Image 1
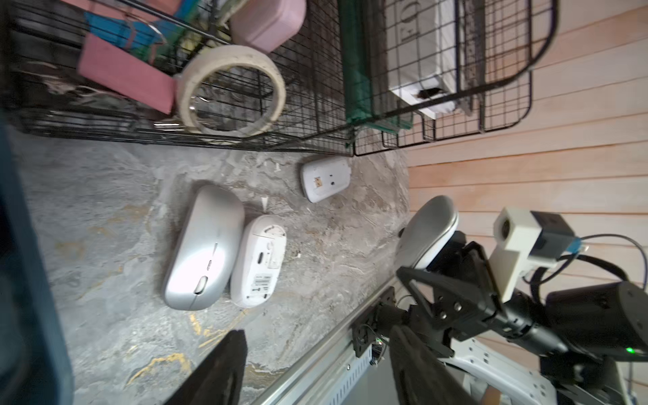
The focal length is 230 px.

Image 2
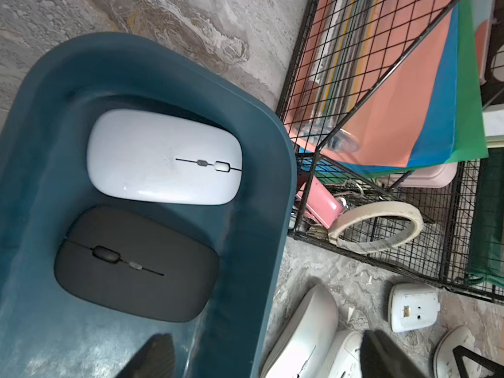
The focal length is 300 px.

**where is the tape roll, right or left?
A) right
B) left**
A) right

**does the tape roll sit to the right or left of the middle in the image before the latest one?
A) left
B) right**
A) left

